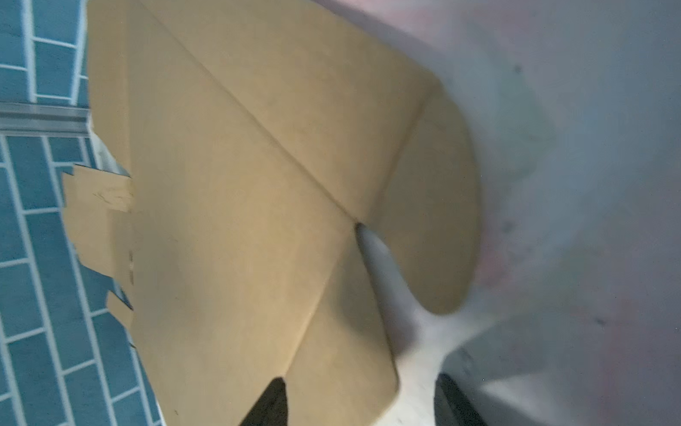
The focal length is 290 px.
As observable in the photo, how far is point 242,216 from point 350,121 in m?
0.088

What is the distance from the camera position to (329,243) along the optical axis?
0.117m

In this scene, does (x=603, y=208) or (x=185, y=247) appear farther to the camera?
(x=185, y=247)

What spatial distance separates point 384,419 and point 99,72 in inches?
13.75

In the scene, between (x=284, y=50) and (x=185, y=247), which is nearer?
(x=284, y=50)

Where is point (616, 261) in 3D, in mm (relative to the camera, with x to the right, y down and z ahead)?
(61, 10, 60)

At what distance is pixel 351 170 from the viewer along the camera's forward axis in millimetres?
103

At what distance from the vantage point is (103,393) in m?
0.444

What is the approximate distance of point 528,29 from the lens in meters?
0.067

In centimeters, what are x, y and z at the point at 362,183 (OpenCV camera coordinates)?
(0.8, -0.9, 10.0)

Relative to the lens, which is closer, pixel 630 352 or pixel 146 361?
pixel 630 352

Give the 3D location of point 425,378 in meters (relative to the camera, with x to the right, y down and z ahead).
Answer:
(0.030, 0.054, 0.098)

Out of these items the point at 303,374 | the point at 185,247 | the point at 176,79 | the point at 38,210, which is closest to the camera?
the point at 303,374

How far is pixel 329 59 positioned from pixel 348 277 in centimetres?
7.5

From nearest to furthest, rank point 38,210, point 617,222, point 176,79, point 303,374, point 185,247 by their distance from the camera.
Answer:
point 617,222
point 303,374
point 176,79
point 185,247
point 38,210

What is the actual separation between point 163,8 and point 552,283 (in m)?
0.248

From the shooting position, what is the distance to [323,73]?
10.8 centimetres

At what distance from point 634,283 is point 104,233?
48.5 centimetres

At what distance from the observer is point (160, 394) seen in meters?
0.384

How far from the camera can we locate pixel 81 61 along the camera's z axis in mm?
402

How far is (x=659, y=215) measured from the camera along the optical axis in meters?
0.055

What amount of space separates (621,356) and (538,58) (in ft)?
0.218

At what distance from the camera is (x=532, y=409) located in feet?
0.247
